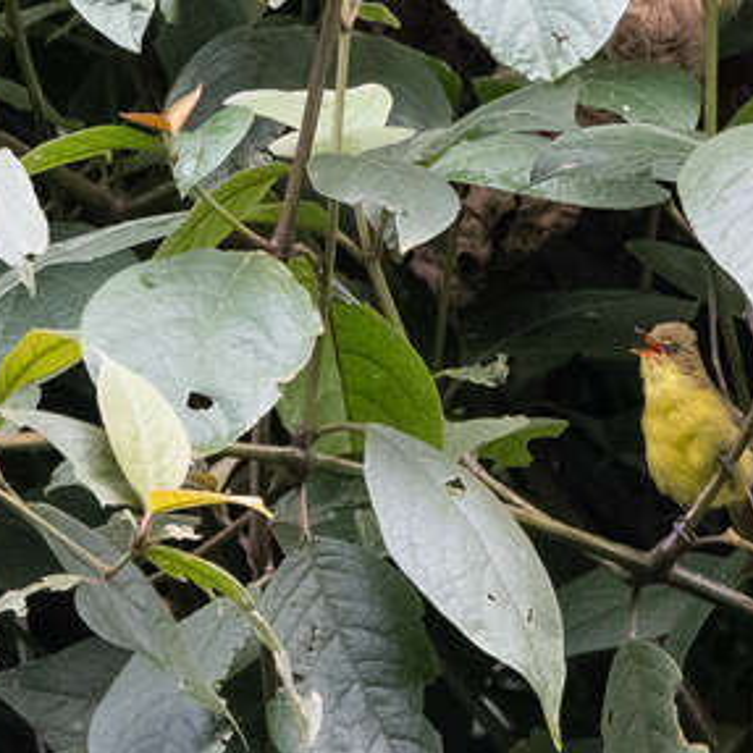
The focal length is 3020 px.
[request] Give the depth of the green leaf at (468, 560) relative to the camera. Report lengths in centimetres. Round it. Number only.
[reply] 116
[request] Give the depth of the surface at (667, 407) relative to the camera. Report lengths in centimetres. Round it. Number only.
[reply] 172
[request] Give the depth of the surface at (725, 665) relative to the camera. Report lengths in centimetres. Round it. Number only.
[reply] 168
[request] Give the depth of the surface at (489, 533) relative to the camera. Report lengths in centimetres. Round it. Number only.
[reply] 117
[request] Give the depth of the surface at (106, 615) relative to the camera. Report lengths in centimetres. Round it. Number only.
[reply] 113
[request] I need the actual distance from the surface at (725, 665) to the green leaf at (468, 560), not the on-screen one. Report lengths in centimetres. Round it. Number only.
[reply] 54
